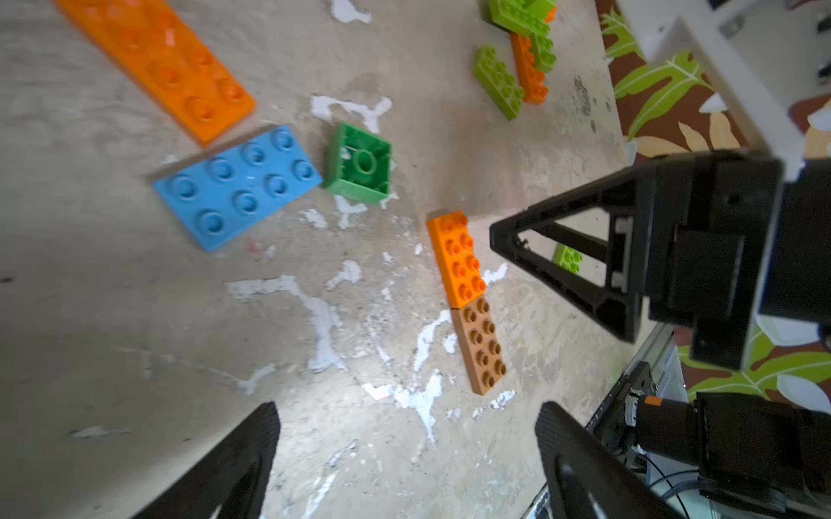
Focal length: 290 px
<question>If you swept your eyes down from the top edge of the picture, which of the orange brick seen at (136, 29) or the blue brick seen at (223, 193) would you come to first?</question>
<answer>The orange brick</answer>
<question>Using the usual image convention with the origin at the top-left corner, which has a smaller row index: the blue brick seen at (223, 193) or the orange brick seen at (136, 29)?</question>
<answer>The orange brick</answer>
